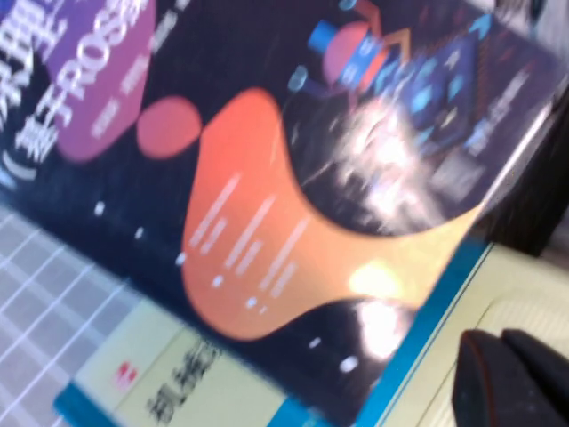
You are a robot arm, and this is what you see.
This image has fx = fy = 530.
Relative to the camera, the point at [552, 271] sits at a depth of 10.1 inches.
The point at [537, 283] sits 10.0 inches from the camera.
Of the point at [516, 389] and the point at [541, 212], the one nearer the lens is the point at [516, 389].
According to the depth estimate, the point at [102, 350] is 11.9 inches from the camera.
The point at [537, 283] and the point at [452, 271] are 1.5 inches apart.
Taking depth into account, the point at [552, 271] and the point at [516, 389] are 7.6 inches apart.
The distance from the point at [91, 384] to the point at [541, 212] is 12.0 inches.
